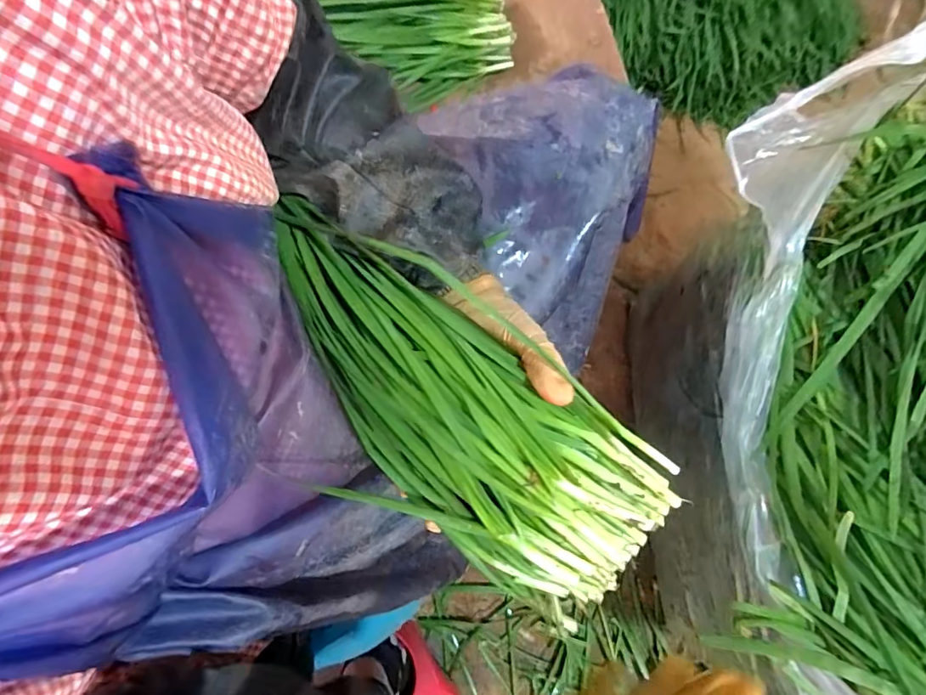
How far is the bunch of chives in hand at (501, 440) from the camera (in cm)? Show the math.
Edge pixels: (274, 211), (664, 523)
Physical span ~ 32.1 cm
Apparent span = sqrt((664 - 274)**2 + (523 - 211)**2) = 499 px
Focal length ~ 490 px
Distance from the camera = focal length * physical span / apparent span = 490 * 32.1 / 499 = 31.5 cm
